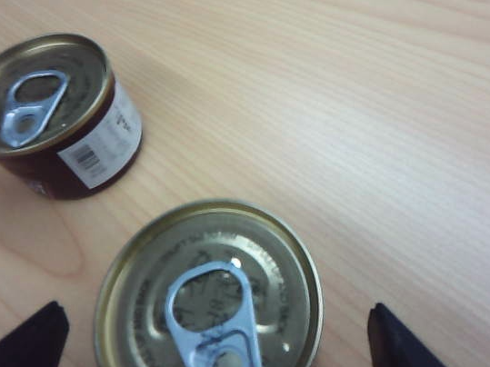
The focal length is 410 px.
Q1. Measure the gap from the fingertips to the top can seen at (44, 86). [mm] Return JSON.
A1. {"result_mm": 107}

